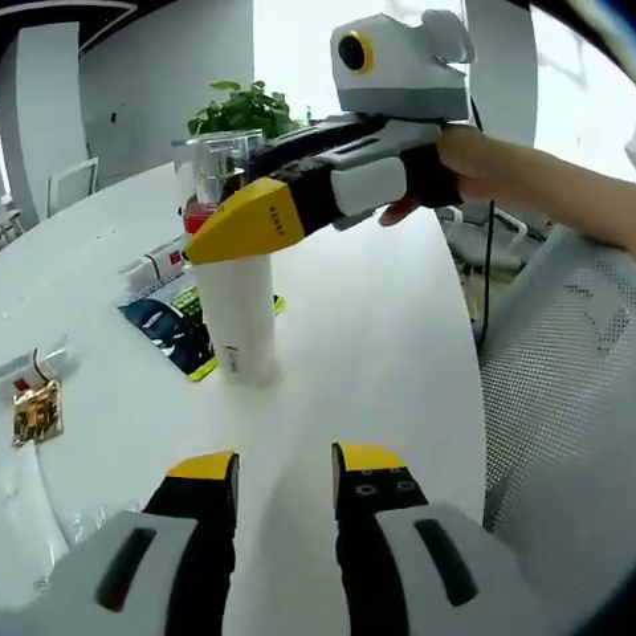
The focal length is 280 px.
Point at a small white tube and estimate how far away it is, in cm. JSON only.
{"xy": [237, 288], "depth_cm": 14.7}
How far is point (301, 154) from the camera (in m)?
0.152
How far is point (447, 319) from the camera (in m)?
0.255
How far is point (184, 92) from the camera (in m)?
1.868
